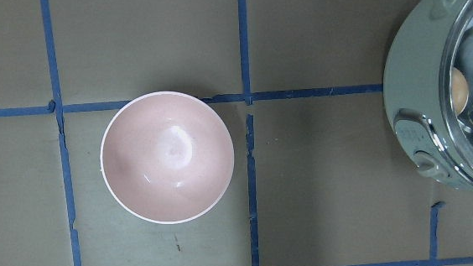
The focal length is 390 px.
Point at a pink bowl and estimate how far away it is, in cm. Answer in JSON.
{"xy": [168, 152], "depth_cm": 49.1}
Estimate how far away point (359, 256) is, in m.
0.520
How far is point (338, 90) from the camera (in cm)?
48.4
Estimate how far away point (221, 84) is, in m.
0.483
